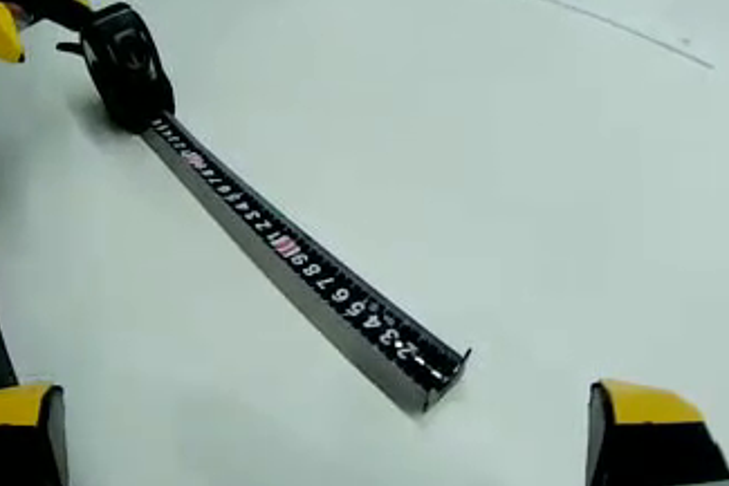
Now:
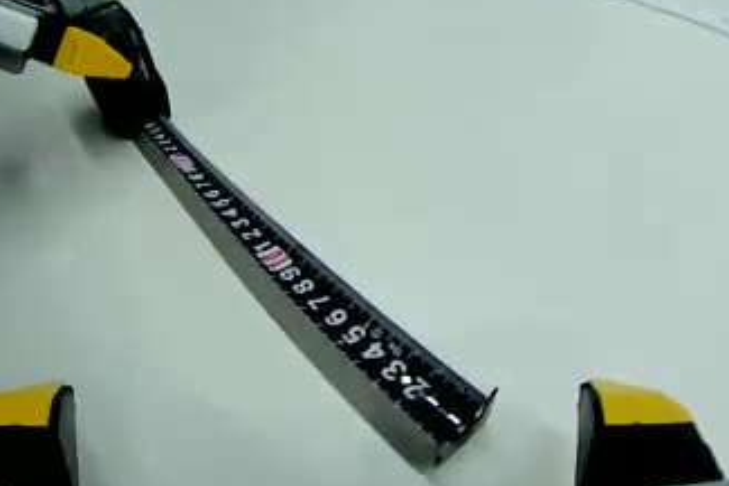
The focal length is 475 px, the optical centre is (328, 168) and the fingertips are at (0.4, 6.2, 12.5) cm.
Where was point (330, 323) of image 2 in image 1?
[336, 300]
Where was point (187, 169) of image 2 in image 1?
[198, 165]
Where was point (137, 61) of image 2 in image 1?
[147, 62]
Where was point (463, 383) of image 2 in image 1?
[443, 346]
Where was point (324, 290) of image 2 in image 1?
[329, 272]
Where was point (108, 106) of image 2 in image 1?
[117, 103]
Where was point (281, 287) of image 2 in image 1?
[294, 271]
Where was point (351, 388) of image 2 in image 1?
[353, 351]
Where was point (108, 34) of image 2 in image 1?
[121, 36]
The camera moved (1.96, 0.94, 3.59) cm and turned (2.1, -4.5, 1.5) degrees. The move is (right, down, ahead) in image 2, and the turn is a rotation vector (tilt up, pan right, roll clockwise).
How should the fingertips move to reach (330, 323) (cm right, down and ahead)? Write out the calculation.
Match in image 1: (336, 300)
Lens distortion: small
Without the rotation = (336, 300) rotated by (-2.1, 4.5, -1.5) degrees = (377, 319)
Shift in x = 377 − 330 = 47 px
Pixels from centre = 377 − 328 = 49 px
Depth = (focal length × move right − pixels from centre × move ahead) / shift = (475 × 1.96 − 49 × 3.59) / 47 = (931 − 175.91) / 47 = 755.09 / 47 = 16.1 cm
Right of the camera ≈ 0.1 cm
Down from the camera ≈ 5.5 cm
Offset = (right, down, depth) − fingertips = (0.1, 5.5, 16.1) − (0.4, 6.2, 12.5) = (-0.3, -0.7, 3.6) cm
Between the fingers? no
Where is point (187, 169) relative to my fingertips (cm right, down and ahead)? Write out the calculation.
Match in image 1: (198, 165)
Lens distortion: small
Without the rotation = (198, 165) rotated by (-2.1, 4.5, -1.5) degrees = (237, 185)
Shift in x = 237 − 187 = 50 px
Pixels from centre = 237 − 328 = -91 px
Depth = (focal length × move right − pixels from centre × move ahead) / shift = (475 × 1.96 − (-91) × 3.59) / 50 = (931 − (-326.69)) / 50 = 1257.69 / 50 = 25.2 cm
Right of the camera ≈ -7.7 cm
Down from the camera ≈ 0.0 cm
Offset = (right, down, depth) − fingertips = (-7.7, 0.0, 25.2) − (0.4, 6.2, 12.5) = (-8.1, -6.2, 12.7) cm
Between the fingers? no
